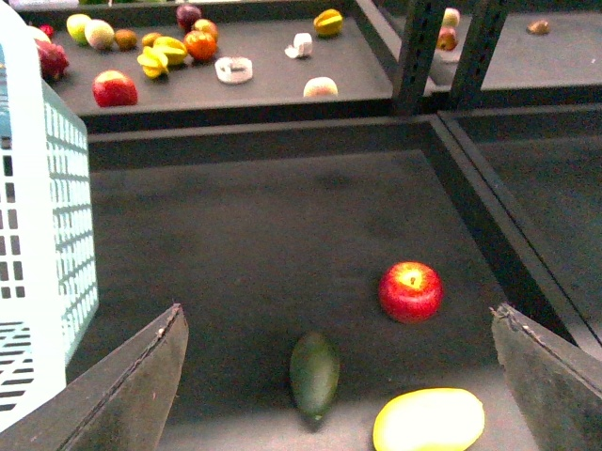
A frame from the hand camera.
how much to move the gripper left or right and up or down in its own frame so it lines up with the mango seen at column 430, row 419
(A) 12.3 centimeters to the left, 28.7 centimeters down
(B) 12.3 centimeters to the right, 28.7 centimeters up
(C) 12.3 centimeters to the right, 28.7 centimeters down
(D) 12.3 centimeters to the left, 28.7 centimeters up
C
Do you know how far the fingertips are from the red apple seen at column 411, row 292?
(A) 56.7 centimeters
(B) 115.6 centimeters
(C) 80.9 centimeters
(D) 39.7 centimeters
D
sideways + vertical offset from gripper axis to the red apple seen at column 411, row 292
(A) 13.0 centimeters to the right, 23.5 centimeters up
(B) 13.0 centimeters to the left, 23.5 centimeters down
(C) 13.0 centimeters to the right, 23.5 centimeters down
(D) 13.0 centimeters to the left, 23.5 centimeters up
C
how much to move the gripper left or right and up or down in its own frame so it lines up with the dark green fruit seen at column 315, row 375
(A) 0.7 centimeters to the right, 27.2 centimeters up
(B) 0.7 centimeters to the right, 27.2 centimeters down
B
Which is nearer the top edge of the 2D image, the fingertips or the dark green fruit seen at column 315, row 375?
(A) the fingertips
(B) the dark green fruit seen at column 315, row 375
A
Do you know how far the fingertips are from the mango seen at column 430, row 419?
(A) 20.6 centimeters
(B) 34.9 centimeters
B
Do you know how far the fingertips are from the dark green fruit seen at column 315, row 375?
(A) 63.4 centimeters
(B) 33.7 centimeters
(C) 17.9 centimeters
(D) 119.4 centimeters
B
